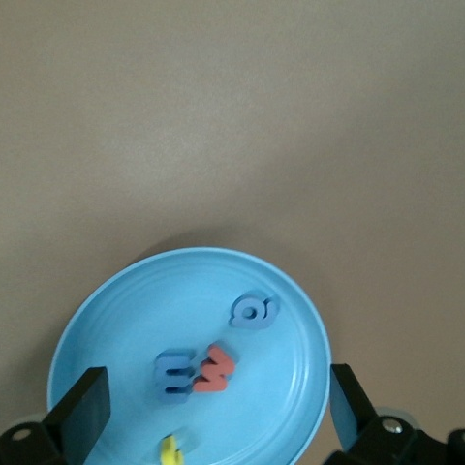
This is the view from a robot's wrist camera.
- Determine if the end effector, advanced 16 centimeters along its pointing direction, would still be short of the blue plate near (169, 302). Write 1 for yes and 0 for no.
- 0
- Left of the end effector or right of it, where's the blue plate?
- Left.
